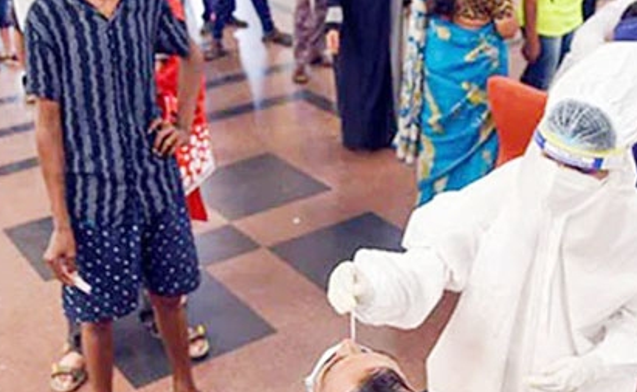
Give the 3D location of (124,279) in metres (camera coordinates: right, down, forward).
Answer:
(-0.49, 0.21, 2.33)

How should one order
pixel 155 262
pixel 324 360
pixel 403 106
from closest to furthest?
pixel 324 360
pixel 155 262
pixel 403 106

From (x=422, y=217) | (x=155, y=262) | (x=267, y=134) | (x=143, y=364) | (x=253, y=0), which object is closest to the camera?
(x=422, y=217)

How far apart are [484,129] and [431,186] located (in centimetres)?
32

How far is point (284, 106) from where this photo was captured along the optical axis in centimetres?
499

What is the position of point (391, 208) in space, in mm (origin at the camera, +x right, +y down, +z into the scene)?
(316, 54, 3891)

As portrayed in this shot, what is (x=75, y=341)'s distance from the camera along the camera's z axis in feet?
9.81

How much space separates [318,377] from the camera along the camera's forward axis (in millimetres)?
1421

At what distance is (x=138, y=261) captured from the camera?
7.74ft

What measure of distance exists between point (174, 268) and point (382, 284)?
0.95 m

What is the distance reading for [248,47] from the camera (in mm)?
5976

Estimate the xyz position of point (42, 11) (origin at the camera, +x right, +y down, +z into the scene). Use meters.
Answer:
(-0.60, -0.40, 2.02)

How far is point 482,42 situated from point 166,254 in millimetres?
1454

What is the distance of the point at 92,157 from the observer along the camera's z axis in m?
2.16

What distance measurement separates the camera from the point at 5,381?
291 centimetres

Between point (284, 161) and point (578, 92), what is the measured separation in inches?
114

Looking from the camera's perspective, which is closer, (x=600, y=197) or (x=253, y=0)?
(x=600, y=197)

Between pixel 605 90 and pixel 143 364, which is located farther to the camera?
pixel 143 364

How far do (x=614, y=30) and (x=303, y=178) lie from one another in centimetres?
179

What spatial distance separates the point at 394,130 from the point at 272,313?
1.52 metres

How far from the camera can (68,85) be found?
2077 millimetres

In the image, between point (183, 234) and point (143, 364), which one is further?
point (143, 364)

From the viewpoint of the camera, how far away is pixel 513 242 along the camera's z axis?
1.60m
